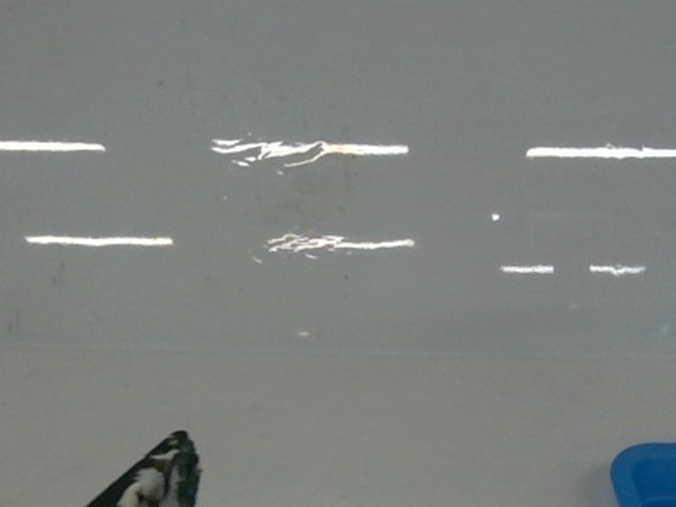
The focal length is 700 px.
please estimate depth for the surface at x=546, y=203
About 59.9cm.

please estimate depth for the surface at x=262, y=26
About 61.3cm.

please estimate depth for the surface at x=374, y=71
About 60.4cm.

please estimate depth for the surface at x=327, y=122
About 61.7cm.

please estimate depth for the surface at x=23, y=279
About 66.5cm.

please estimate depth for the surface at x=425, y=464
About 48.8cm.

